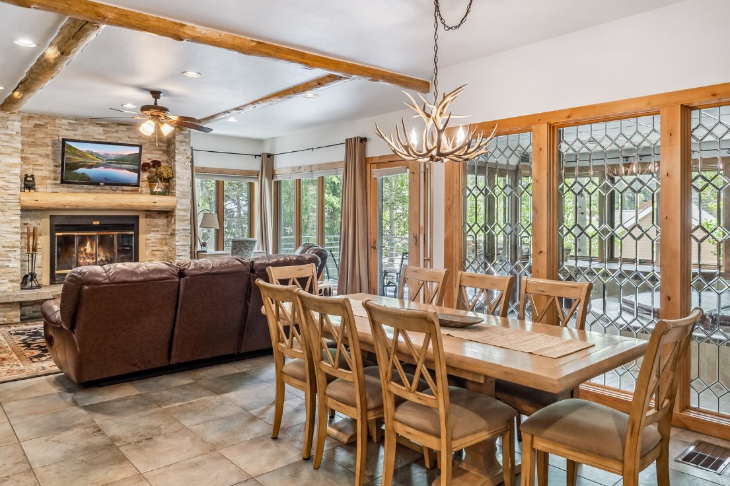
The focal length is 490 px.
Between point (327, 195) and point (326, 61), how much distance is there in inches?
156

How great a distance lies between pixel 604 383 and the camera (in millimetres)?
3629

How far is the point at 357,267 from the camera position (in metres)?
6.86

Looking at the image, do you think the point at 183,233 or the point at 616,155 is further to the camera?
the point at 183,233

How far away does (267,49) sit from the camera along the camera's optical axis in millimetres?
3822

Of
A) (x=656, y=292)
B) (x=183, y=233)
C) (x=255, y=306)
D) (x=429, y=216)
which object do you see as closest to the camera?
(x=656, y=292)

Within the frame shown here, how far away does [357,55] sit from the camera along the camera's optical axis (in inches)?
162

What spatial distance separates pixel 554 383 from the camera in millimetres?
1817

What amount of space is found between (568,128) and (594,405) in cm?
234

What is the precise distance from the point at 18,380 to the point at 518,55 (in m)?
4.81

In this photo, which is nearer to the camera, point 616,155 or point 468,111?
point 616,155

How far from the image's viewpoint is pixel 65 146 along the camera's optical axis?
21.6 ft

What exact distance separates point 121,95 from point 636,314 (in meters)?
5.57

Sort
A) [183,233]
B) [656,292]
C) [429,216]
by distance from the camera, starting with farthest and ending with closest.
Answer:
1. [183,233]
2. [429,216]
3. [656,292]

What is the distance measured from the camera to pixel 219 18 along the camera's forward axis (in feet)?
11.1

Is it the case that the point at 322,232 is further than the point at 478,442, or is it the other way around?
the point at 322,232

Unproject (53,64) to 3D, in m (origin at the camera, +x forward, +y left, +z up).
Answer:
(4.07, 2.59, 1.48)

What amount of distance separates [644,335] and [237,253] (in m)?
5.62

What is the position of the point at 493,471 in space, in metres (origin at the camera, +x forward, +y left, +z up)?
(2.40, -0.62, -1.11)

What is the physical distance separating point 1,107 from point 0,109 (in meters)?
0.08

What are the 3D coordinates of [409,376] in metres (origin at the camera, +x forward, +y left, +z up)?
(2.76, -0.25, -0.74)

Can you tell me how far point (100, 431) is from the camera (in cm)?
302

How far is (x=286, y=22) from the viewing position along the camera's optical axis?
11.3ft
